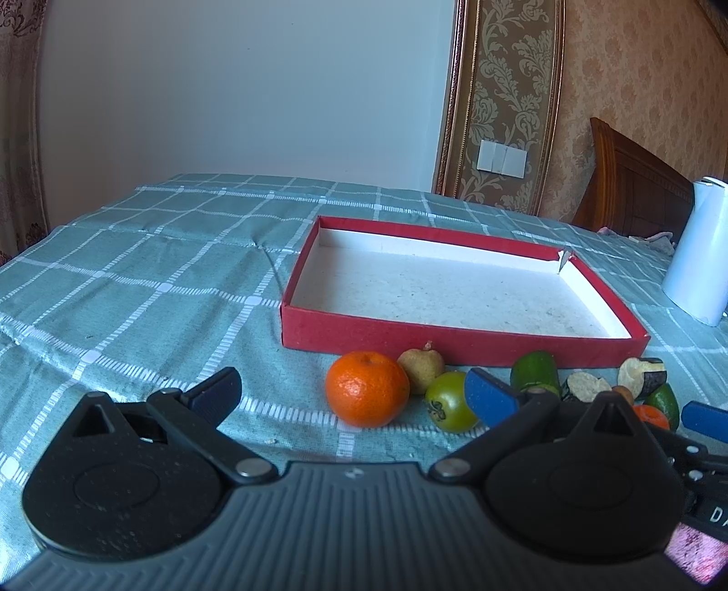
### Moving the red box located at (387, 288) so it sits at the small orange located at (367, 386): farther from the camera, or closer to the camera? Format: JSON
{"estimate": "closer"}

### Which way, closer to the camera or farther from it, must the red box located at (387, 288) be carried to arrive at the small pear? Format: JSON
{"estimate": "closer"}

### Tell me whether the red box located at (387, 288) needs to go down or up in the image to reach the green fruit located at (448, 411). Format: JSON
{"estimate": "down"}

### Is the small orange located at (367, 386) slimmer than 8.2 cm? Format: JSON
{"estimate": true}

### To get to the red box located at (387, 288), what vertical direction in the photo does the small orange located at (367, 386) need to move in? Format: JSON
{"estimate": "up"}

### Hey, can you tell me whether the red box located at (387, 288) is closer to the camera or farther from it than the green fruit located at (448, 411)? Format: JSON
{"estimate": "farther"}

